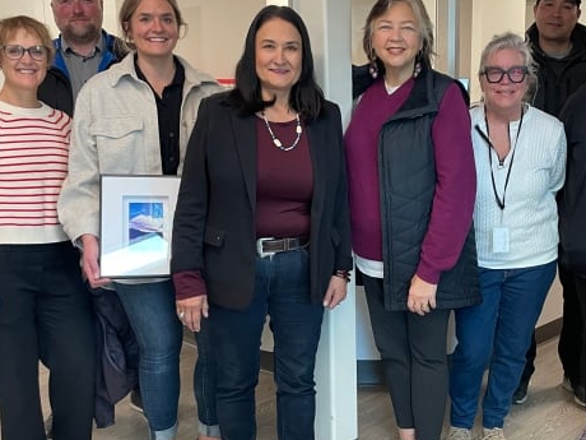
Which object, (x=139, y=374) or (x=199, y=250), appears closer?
(x=199, y=250)

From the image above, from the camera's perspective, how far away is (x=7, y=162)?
219cm

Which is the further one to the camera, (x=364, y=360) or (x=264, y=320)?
(x=364, y=360)

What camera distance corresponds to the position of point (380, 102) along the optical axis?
7.18 feet

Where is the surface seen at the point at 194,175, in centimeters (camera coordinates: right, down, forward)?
(-26, -12, 202)

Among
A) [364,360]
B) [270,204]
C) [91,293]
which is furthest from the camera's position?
[364,360]

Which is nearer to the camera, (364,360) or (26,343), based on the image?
(26,343)

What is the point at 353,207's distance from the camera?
221cm

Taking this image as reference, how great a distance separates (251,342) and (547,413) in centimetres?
144

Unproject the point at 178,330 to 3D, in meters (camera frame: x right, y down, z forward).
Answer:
(-0.36, 0.35, 2.42)

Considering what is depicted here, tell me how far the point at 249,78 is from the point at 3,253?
862mm

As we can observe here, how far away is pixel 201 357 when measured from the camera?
8.16 feet

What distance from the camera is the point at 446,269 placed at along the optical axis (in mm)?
2140

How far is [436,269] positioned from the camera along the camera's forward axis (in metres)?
2.12

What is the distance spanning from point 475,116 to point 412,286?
62 cm

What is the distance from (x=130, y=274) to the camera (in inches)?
86.1

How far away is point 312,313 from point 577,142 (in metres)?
1.01

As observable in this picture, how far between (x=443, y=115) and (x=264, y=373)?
1.85 meters

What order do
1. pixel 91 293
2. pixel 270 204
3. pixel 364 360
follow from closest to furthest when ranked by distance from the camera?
1. pixel 270 204
2. pixel 91 293
3. pixel 364 360

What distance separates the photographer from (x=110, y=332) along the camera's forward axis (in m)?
2.58

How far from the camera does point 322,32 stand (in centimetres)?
216

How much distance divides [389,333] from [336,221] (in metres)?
0.45

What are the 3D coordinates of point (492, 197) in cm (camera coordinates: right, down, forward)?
(63, -7, 234)
